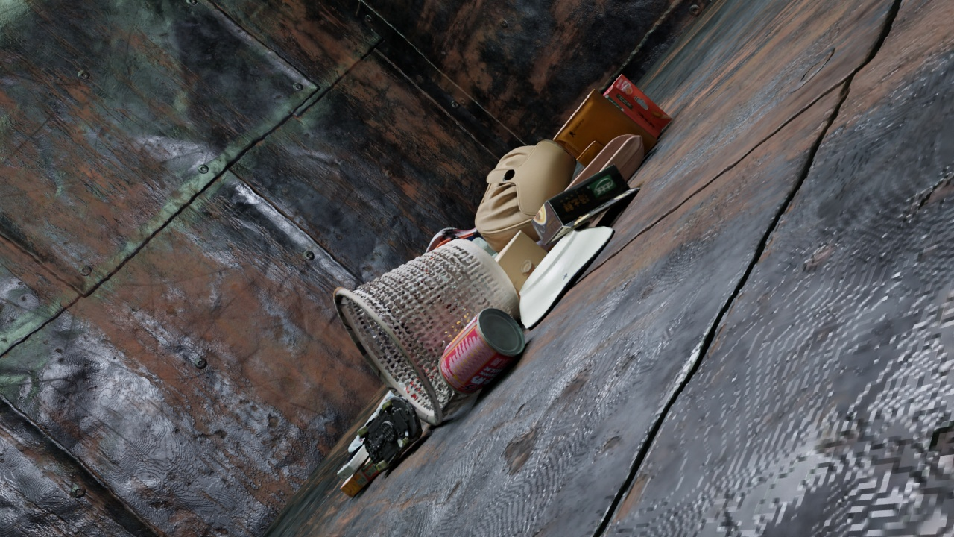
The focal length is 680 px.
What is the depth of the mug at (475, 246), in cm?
117.6
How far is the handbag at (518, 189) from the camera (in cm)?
113.3
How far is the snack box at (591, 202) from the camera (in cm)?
94.1
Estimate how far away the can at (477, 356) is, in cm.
79.9
